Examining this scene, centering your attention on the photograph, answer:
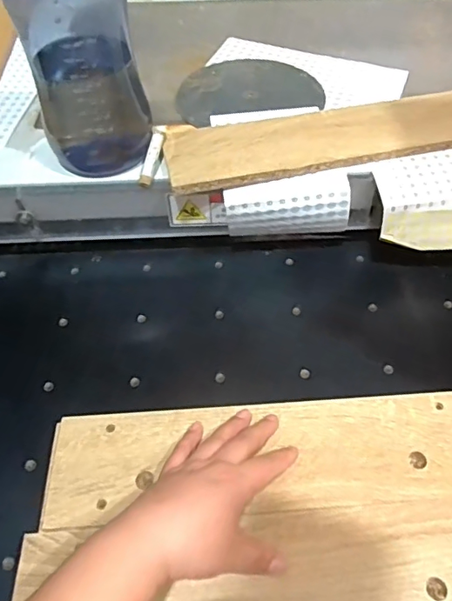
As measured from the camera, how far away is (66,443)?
0.46 meters

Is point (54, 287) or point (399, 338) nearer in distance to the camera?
point (399, 338)

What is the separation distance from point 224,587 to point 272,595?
0.03 m

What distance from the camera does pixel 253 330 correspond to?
0.55 m

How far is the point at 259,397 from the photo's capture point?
50.5cm

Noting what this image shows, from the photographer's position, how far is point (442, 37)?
69.8cm

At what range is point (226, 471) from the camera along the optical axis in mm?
388

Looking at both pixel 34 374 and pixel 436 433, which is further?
pixel 34 374

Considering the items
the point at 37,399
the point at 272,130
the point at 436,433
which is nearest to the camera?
the point at 436,433

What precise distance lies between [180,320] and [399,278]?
249mm

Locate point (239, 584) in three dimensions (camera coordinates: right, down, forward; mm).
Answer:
(11, 202, 393)

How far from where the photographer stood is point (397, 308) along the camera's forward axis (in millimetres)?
564

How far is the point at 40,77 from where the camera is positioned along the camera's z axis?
1.557 ft

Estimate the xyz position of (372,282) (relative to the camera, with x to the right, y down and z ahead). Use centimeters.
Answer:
(16.5, -2.1, 58.5)

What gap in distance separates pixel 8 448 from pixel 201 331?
0.20 m

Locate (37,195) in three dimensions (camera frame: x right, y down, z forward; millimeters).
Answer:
(-199, -112, 557)

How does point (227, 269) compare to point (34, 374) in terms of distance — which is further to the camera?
point (227, 269)

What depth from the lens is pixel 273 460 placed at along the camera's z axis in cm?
41.7

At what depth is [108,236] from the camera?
601 millimetres

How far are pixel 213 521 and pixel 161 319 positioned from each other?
249mm

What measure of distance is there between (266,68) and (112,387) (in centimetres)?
44.5

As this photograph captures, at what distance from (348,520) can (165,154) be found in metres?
0.38

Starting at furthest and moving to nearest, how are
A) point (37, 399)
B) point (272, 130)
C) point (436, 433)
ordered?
point (272, 130) → point (37, 399) → point (436, 433)
